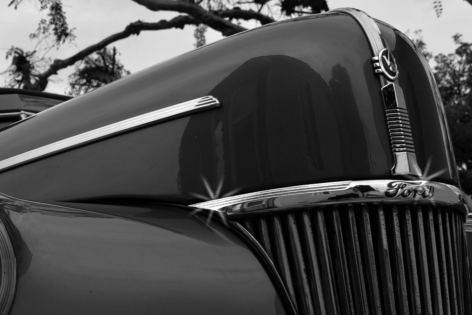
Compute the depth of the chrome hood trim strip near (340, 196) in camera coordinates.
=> Around 1.29 m.
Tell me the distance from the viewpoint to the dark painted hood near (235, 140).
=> Around 1.37 m.
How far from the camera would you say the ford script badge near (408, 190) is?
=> Around 1.30 m.
